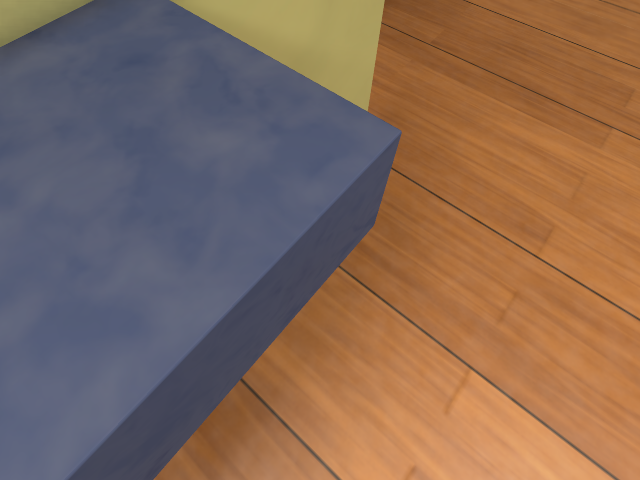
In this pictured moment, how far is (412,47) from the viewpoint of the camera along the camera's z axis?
142.0 centimetres

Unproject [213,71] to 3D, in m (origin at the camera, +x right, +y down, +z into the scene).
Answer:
(-0.085, -0.135, 0.247)

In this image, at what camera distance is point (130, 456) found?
0.176m

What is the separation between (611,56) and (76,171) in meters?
2.017

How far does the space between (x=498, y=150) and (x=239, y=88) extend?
1.187 meters

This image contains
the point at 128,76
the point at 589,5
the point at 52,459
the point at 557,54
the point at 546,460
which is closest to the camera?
the point at 52,459

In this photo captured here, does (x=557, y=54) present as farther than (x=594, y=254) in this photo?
Yes

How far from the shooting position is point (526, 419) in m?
0.776

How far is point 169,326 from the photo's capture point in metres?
0.161

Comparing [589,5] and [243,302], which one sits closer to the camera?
[243,302]

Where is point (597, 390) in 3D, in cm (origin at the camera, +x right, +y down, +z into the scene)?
(72.1, 39.1, 80.1)

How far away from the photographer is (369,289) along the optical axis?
928 mm

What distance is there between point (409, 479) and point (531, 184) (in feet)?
3.254

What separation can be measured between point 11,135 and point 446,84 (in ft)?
4.755

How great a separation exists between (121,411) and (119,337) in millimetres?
35

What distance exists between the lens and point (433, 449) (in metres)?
0.752

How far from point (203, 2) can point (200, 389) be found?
0.427 metres

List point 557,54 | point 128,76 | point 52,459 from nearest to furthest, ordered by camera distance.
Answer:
point 52,459, point 128,76, point 557,54

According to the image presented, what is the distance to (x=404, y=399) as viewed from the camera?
0.800 meters

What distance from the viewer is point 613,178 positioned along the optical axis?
1088 millimetres

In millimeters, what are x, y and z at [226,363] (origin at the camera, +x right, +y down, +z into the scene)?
(-65, 86, 215)

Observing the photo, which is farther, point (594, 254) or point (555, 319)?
point (594, 254)

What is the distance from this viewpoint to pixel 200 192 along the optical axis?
197mm
